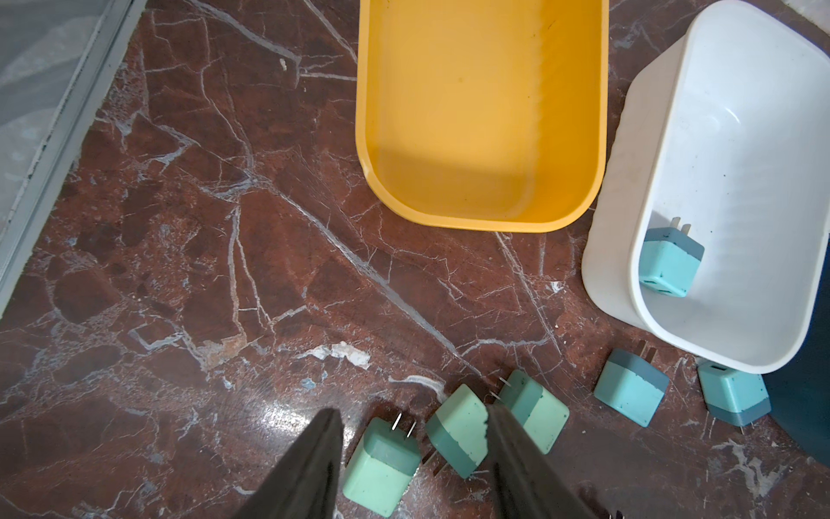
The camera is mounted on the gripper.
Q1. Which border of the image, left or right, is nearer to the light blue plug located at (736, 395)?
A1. right

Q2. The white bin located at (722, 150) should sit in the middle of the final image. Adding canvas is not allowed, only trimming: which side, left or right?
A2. left

